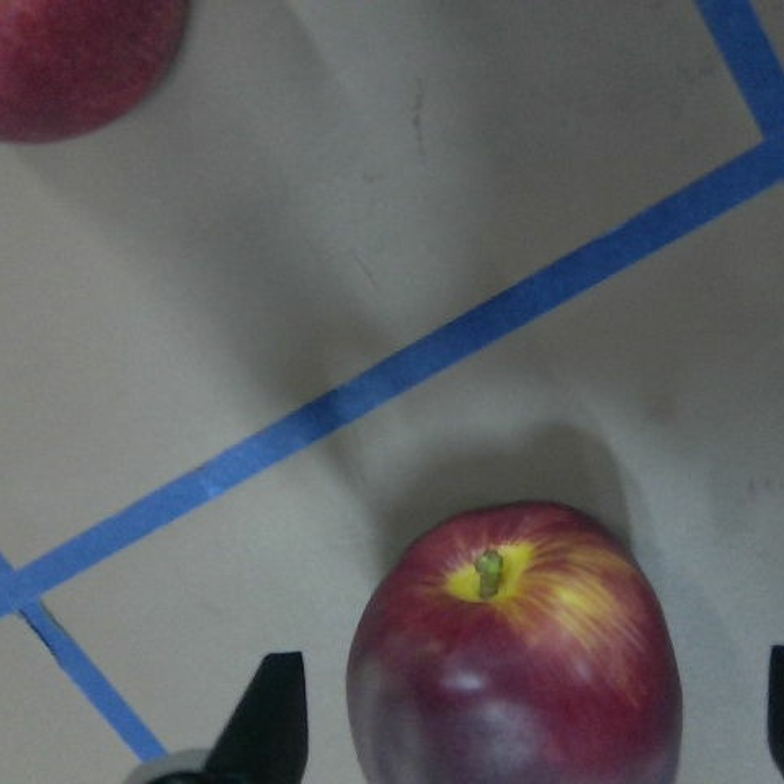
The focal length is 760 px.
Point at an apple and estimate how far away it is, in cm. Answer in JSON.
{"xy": [513, 660], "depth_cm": 14.5}
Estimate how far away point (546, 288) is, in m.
0.183
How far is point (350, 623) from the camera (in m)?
0.214
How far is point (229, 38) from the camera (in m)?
0.170
